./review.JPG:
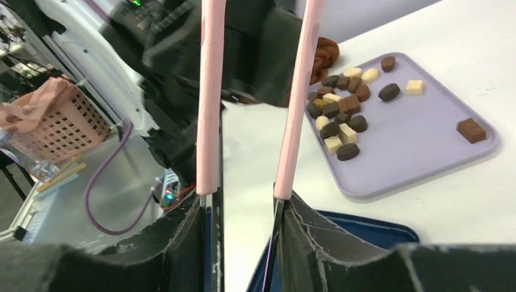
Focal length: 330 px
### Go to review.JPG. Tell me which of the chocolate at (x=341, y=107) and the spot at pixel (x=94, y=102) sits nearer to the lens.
the chocolate at (x=341, y=107)

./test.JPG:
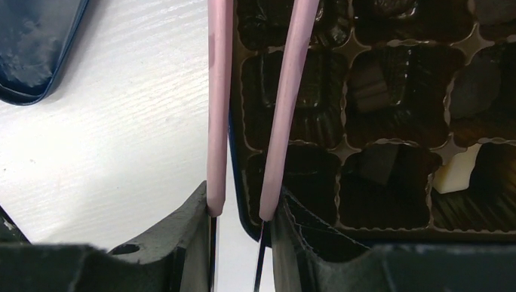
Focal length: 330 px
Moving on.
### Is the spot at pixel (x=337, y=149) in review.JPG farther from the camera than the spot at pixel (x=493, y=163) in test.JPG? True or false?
true

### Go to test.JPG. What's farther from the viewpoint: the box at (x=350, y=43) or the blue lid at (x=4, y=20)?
the blue lid

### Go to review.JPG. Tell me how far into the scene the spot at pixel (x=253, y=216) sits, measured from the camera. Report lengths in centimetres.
51.6 centimeters

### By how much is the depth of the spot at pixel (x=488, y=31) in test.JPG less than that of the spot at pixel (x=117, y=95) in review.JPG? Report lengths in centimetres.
35.9 centimeters

